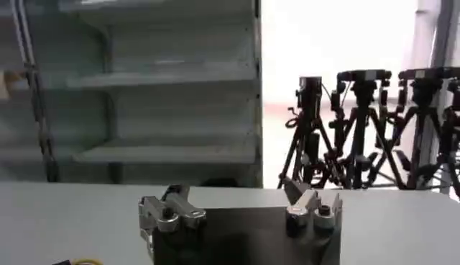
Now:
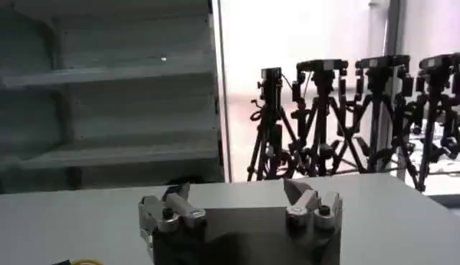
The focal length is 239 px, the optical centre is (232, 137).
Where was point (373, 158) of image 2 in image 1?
[415, 173]
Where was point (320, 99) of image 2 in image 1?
[360, 110]
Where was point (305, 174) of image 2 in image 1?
[338, 185]
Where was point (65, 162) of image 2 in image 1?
[112, 158]
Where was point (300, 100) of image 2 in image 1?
[339, 110]
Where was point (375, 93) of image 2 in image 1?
[420, 105]
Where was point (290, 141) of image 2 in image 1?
[326, 151]
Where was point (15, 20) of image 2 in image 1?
[78, 28]
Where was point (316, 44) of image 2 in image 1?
[356, 53]
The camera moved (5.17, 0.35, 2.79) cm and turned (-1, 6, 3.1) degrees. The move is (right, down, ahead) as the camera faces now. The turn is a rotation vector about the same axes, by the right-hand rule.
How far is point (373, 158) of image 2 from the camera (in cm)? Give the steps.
Same point in image 1: (415, 173)
Lens distortion: small
Without the rotation = (415, 173) rotated by (1, -6, -3.1) degrees = (379, 158)
Parallax in x = 379 - 373 = 6 px, too small to triangulate
Depth: about 117.9 cm
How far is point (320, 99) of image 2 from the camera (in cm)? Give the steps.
Same point in image 1: (360, 110)
Lens distortion: small
Without the rotation = (360, 110) rotated by (1, -6, -3.1) degrees = (328, 101)
Parallax in x = 328 - 320 = 8 px, too small to triangulate
Depth: about 116.5 cm
